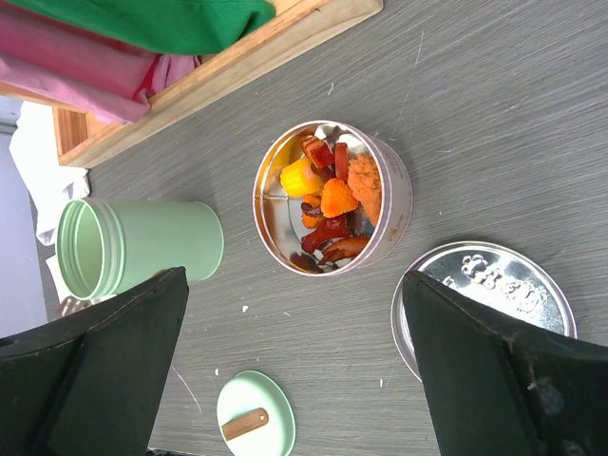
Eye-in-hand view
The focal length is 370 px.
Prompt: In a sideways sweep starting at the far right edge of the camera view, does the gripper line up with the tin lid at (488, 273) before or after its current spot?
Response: Before.

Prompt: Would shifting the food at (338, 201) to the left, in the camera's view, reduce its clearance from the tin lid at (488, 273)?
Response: No.

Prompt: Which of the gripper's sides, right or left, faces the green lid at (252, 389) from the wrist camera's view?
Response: Left.

